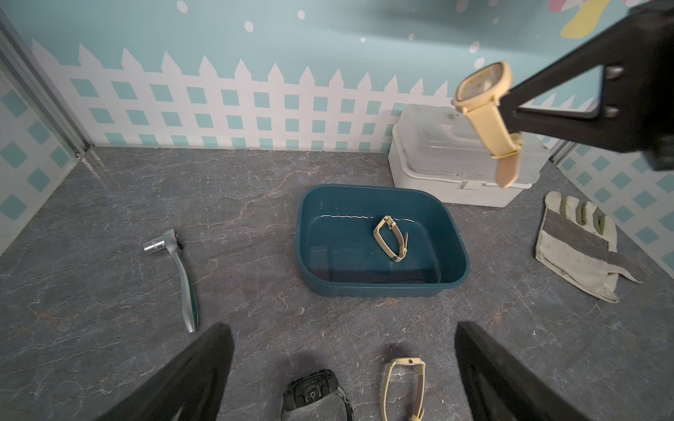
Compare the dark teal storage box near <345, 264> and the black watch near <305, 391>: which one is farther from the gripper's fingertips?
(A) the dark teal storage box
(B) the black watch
(A) the dark teal storage box

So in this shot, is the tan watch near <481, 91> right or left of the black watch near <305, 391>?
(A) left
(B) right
(B) right

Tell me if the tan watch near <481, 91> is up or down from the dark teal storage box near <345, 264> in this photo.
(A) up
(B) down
(A) up

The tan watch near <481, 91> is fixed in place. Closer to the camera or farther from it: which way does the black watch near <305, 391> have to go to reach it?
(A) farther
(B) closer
(B) closer

